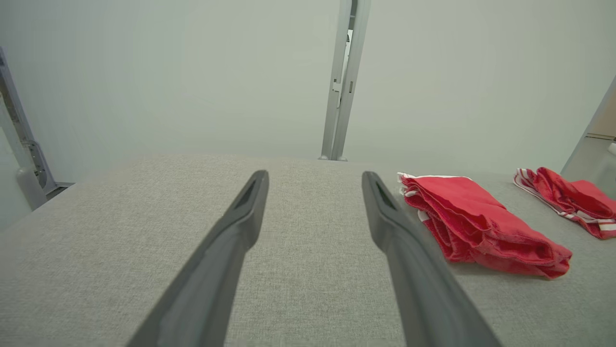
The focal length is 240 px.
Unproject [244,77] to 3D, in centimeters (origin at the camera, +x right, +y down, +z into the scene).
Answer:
(-19.2, -26.7, 71.5)

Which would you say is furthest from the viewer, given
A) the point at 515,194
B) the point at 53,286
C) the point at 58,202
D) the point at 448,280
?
the point at 515,194

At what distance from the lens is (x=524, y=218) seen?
1.229 feet

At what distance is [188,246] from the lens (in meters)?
0.266

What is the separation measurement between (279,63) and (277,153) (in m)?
0.295

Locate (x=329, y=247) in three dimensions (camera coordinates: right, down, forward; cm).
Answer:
(2.7, 9.9, 28.1)

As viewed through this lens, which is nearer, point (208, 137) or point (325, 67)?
point (325, 67)

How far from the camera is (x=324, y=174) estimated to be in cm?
44.2

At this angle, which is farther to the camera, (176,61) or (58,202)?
(176,61)

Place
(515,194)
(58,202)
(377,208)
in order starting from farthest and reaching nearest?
1. (515,194)
2. (58,202)
3. (377,208)

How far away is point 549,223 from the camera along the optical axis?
1.219ft

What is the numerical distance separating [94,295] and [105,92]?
74.8 cm

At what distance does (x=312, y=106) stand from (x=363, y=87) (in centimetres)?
17.4

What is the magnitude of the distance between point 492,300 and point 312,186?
26.8cm

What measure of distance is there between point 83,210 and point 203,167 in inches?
7.02

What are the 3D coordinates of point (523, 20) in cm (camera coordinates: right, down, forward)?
(65.4, -43.5, 66.9)

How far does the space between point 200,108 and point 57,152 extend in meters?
0.566

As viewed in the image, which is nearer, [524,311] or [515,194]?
[524,311]

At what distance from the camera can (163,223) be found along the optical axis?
0.294 metres

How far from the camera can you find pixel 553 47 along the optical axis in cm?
70.3

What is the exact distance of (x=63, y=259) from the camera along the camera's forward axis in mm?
238

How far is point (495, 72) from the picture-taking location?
0.735 metres

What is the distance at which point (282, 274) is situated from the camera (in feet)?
0.805
